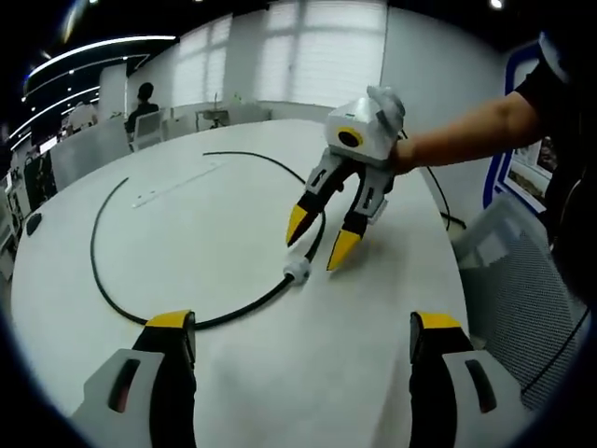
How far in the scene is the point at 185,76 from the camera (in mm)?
2660

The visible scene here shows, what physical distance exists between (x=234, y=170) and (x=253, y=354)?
433mm

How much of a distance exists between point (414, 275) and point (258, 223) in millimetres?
239

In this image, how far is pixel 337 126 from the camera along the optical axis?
18.1cm

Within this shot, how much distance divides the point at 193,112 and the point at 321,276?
4.021 meters

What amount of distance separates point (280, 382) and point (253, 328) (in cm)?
5.7

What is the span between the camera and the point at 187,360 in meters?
0.060

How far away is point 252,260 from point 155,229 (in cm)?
17.7

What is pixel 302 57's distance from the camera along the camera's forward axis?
1.933m

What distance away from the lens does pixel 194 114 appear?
2.824 metres

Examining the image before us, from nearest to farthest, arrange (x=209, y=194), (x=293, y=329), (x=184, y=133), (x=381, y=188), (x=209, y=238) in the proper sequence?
(x=293, y=329), (x=381, y=188), (x=209, y=238), (x=209, y=194), (x=184, y=133)

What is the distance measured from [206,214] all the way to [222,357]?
0.758 feet

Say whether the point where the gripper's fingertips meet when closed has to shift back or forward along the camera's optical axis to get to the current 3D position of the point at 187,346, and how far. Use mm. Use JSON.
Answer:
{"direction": "back", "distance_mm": 46}

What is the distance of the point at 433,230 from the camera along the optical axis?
341mm

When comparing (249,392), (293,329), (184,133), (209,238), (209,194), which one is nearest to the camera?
(249,392)

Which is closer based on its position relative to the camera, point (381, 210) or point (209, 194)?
point (381, 210)

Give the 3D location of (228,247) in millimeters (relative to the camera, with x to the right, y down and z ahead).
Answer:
(-96, 28, 242)

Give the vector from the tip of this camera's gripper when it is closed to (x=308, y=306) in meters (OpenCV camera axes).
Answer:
(0.003, 0.023, 0.072)

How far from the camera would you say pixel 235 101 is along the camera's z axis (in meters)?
2.633

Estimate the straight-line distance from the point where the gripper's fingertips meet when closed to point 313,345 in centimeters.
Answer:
6.0

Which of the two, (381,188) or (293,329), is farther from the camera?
(381,188)

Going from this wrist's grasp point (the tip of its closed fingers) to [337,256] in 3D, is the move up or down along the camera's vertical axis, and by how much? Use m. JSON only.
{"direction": "up", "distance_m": 0.026}

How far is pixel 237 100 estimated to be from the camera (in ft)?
8.576

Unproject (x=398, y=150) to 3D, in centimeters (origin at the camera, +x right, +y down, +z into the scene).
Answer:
(13.4, -10.4, 23.7)

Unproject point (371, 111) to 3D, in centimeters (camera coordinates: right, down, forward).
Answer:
(6.7, -10.9, 15.7)

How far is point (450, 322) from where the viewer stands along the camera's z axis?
7.1cm

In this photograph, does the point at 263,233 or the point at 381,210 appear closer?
the point at 381,210
